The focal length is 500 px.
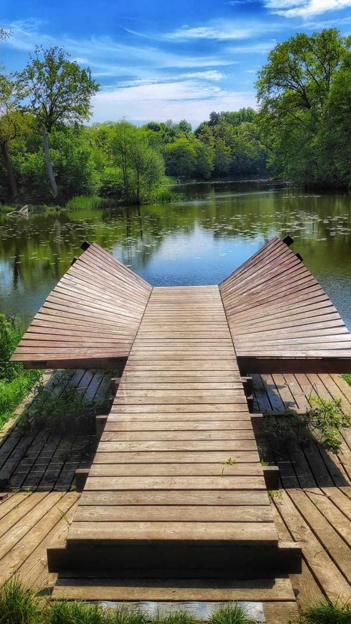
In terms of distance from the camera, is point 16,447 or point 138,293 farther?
point 138,293

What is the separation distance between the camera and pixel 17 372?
7.63 meters

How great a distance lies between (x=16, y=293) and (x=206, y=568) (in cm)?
1094

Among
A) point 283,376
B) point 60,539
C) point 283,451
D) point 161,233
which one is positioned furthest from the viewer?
point 161,233

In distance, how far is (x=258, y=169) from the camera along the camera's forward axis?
70944 millimetres

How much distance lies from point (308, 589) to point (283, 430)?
2.87 m

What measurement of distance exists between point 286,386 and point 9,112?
31971 mm

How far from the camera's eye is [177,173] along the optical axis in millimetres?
65562

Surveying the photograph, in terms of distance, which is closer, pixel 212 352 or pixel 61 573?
pixel 61 573

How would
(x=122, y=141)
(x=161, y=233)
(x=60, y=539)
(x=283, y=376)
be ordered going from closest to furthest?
(x=60, y=539)
(x=283, y=376)
(x=161, y=233)
(x=122, y=141)

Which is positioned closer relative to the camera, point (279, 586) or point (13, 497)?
point (279, 586)

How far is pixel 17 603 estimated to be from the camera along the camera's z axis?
210cm

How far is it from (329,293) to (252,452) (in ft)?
27.5

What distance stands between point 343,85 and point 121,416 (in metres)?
30.2

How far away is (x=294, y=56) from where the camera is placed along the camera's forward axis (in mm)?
36098

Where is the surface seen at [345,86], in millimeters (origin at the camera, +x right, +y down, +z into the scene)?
(9818, -13074, 28744)

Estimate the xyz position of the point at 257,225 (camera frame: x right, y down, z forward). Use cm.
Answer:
(341, -362, 2086)

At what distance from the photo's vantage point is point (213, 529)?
8.62 feet

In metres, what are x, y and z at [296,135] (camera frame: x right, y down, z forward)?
(8.61, -12.57, 35.39)

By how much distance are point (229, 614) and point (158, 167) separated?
34754 millimetres

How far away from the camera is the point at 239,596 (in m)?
2.35

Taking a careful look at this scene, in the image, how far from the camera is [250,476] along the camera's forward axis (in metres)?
3.14

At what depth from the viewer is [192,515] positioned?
9.06ft
